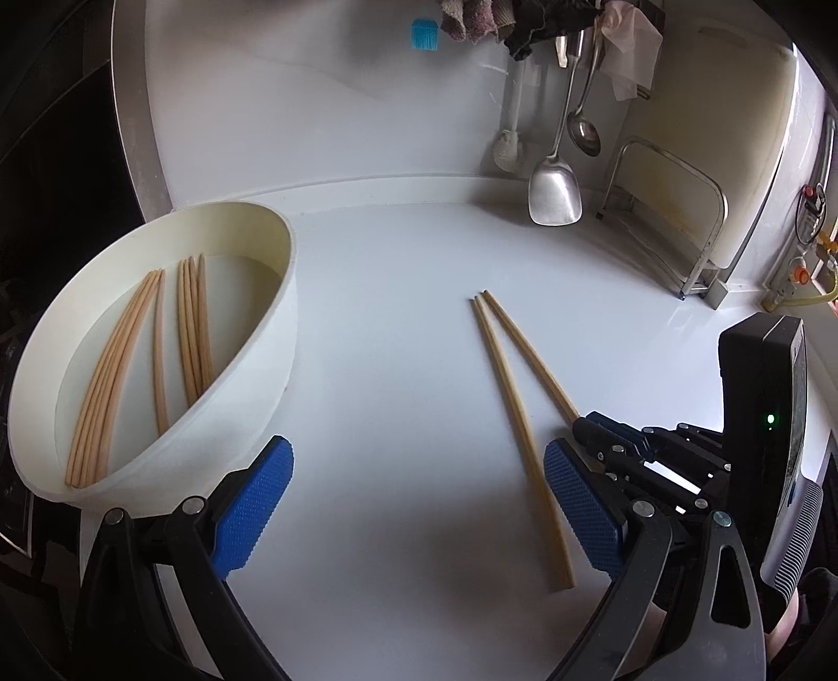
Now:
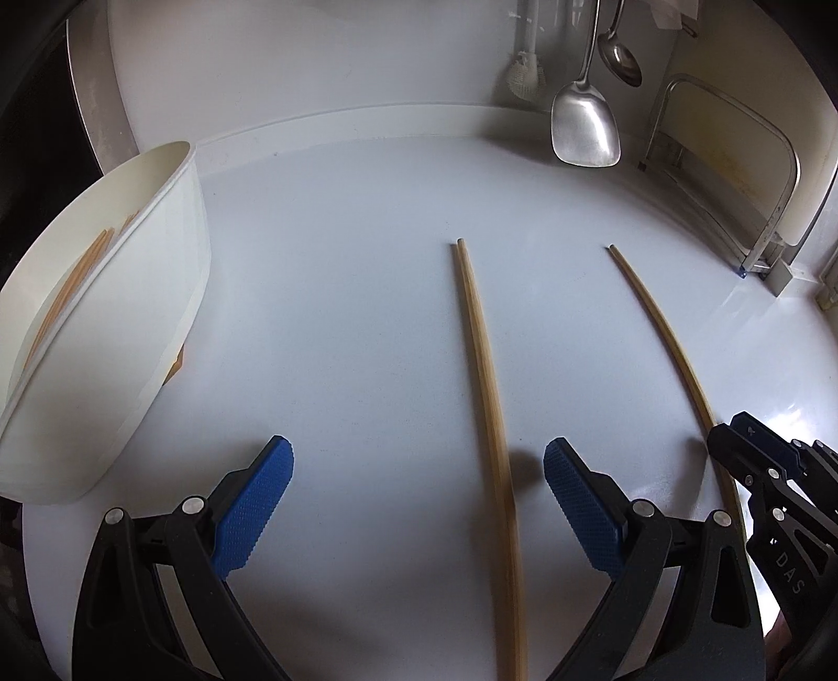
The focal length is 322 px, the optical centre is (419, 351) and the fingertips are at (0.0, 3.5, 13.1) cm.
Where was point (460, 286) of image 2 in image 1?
[484, 334]
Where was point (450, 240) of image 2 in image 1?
[468, 296]
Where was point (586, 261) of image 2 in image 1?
[561, 303]
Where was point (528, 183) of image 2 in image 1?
[512, 246]
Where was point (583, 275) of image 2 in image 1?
[560, 313]
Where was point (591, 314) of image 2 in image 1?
[569, 339]
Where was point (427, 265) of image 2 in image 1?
[457, 317]
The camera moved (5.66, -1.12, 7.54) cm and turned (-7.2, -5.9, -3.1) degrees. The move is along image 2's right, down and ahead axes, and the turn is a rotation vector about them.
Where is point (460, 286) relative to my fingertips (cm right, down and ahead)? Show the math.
Match in image 1: (484, 334)
Lens distortion: small
With the camera's turn undone = (484, 334) rotated by (7.2, 5.9, 3.1) degrees = (523, 297)
Shift in x = 523 - 460 = 63 px
Pixels from centre = 523 - 419 = 104 px
Depth = (focal length × move right - pixels from centre × move ahead) / shift = (322 × 5.66 - 104 × 7.54) / 63 = (1822.52 - 784.16) / 63 = 1038.36 / 63 = 16.5 cm
Right of the camera = (x - centre x) × depth / focal length = (460 - 419) × 16.5 / 322 = 2.1 cm
Down from the camera = (y - centre y) × depth / focal length = (286 - 351) × 16.5 / 322 = -3.3 cm
From the fingertips = (right, down, depth) - fingertips = (2.1, -3.3, 16.5) - (0.0, 3.5, 13.1) = (2.1, -6.8, 3.4) cm
Between the fingers? no
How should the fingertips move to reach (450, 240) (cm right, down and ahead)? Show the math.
Match in image 1: (468, 296)
Lens distortion: small
With the camera's turn undone = (468, 296) rotated by (7.2, 5.9, 3.1) degrees = (509, 255)
Shift in x = 509 - 450 = 59 px
Pixels from centre = 509 - 419 = 90 px
Depth = (focal length × move right - pixels from centre × move ahead) / shift = (322 × 5.66 - 90 × 7.54) / 59 = (1822.52 - 678.6) / 59 = 1143.92 / 59 = 19.4 cm
Right of the camera ≈ 2.0 cm
Down from the camera ≈ -7.0 cm
From the fingertips = (right, down, depth) - fingertips = (2.0, -7.0, 19.4) - (0.0, 3.5, 13.1) = (2.0, -10.5, 6.3) cm
Between the fingers? no
